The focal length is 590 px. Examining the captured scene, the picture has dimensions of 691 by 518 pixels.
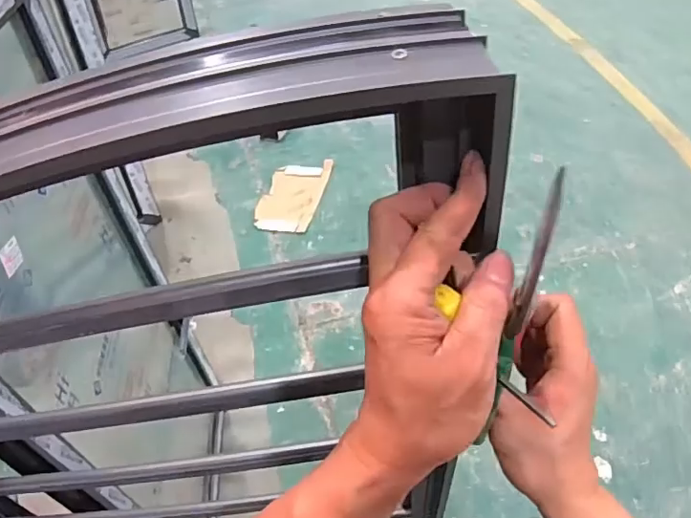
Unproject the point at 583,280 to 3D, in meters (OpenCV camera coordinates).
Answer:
(0.809, 0.052, 1.888)

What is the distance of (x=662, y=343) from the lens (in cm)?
167.8

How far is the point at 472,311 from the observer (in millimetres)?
287

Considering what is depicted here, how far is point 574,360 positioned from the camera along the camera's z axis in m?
0.345

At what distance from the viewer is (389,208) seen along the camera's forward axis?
326 mm

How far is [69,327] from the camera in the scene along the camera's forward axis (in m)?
0.372

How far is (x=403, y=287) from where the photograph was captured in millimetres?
282

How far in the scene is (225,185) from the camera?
228.8cm

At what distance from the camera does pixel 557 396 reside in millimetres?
340

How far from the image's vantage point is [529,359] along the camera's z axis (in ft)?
1.315

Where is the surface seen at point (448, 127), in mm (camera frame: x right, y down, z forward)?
(54, -69, 301)
